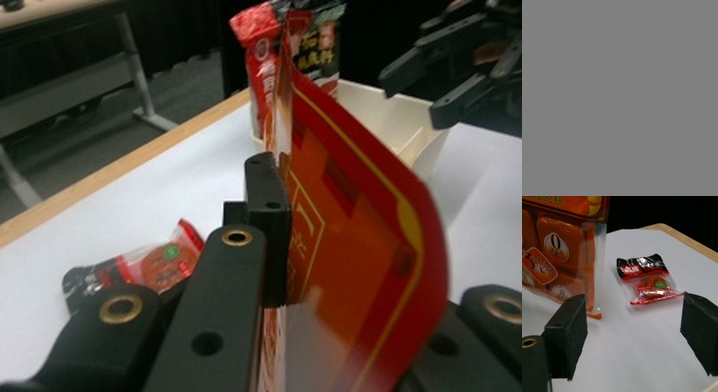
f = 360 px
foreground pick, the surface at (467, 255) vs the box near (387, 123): the surface at (467, 255)
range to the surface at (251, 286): 6.4 centimeters
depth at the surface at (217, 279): 6.5 centimeters
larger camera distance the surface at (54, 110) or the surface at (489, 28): the surface at (54, 110)
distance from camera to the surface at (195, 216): 45.2 centimeters
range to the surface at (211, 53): 272.0 centimeters
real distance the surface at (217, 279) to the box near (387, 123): 48.1 centimeters
